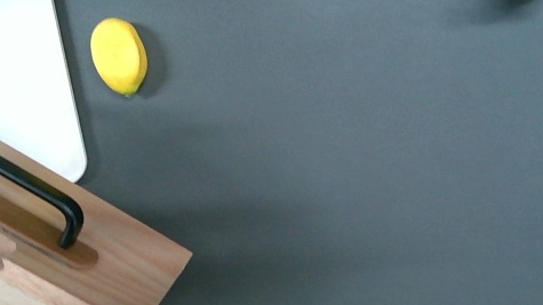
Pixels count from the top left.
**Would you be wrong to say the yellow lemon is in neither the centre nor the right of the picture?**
no

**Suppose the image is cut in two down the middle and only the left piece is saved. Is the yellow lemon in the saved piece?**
yes

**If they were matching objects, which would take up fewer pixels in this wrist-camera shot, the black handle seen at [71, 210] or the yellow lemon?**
the yellow lemon

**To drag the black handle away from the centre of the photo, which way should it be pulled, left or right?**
left

